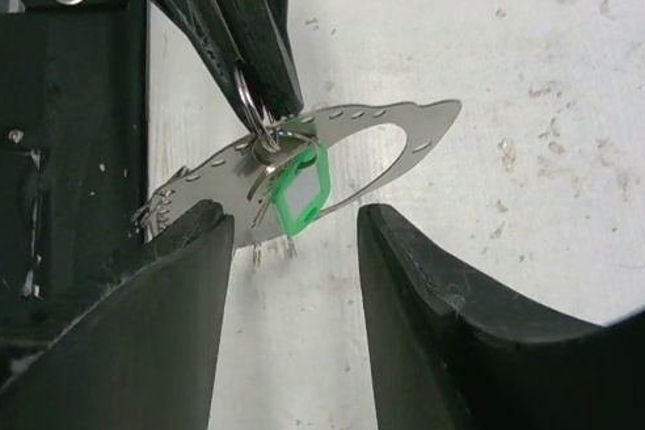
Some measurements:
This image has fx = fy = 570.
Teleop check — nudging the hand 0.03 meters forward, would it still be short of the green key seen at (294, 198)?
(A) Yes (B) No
B
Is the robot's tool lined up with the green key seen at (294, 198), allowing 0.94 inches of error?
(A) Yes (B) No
A
